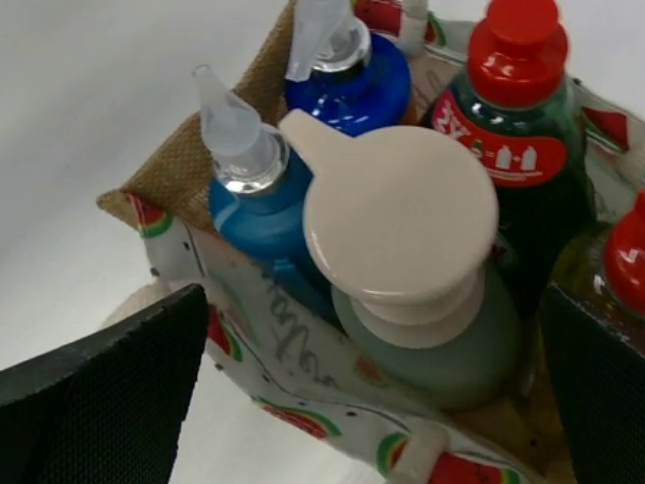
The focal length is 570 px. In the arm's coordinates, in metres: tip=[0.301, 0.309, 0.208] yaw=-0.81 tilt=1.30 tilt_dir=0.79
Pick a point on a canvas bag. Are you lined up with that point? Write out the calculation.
Canvas bag: pixel (493, 461)
Where the gripper would land, going straight down: (371, 297)
Offset right in the image ≈ 0.033 m
Offset up in the image ≈ -0.040 m
Image right, in the arm's axes = (cos(yaw), sin(yaw)) = (cos(-0.81), sin(-0.81)) = (0.689, -0.724)
Image up, in the arm's axes = (-sin(yaw), cos(yaw)) = (0.724, 0.689)
Move = offset right · image right + offset up · image up = 0.033 · (0.689, -0.724) + (-0.040) · (0.724, 0.689) = (-0.006, -0.051) m
Target = tip + move = (0.301, 0.309) + (-0.006, -0.051) = (0.295, 0.258) m
Distance to move = √((-0.006)² + (-0.051)²) = 0.051 m
Lined up (within 0.02 m)? 0.051 ≥ 0.02, so no
